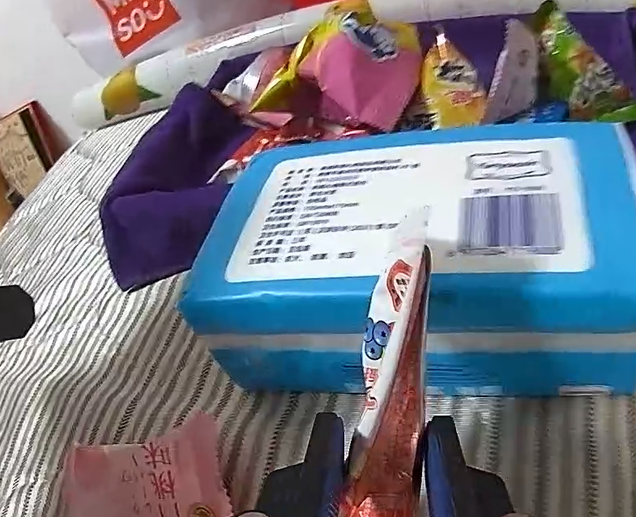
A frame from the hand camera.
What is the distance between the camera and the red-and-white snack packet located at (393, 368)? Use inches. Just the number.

4.1

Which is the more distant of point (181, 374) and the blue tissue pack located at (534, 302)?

point (181, 374)

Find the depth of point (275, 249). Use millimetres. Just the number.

165

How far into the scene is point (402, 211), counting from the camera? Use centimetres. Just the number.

15.6

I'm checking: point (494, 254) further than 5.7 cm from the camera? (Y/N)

Y

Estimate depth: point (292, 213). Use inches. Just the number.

6.9

